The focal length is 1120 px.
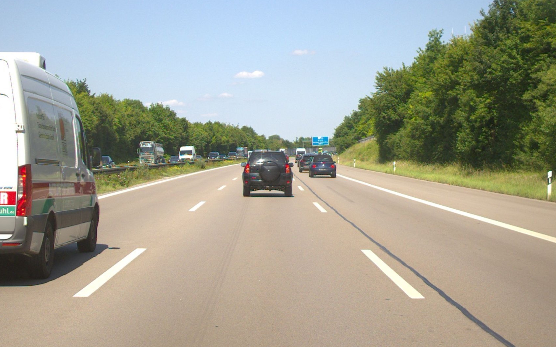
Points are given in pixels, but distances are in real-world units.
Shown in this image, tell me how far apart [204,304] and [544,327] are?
3345 mm

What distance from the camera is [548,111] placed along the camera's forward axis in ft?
163

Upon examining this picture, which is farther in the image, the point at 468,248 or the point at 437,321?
the point at 468,248

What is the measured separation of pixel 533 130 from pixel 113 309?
50.7m

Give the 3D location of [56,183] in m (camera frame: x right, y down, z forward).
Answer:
(-2.63, 0.12, 13.29)

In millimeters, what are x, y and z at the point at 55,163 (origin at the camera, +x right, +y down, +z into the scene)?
(-2632, -122, 13279)

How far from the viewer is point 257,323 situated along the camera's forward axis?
1012cm

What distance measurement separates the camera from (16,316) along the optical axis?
10.3 meters

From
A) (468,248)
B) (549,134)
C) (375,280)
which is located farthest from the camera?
(549,134)

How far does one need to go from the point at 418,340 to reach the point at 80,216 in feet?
22.2

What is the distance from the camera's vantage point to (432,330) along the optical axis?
9847 millimetres

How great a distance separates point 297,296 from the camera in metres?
12.1

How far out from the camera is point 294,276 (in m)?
14.0

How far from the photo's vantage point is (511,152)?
63533 millimetres

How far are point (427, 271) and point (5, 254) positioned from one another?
6053 mm

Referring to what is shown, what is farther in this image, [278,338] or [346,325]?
[346,325]

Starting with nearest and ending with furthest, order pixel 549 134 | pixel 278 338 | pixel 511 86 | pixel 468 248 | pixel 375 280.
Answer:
pixel 278 338, pixel 375 280, pixel 468 248, pixel 549 134, pixel 511 86

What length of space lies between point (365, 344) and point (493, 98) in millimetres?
62895

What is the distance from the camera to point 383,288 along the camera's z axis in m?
12.8

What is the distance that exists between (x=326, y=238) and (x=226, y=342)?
11012mm

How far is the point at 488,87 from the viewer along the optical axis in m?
64.9

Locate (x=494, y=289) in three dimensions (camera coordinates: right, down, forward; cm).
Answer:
(246, 132, 1282)

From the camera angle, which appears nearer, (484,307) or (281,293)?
(484,307)
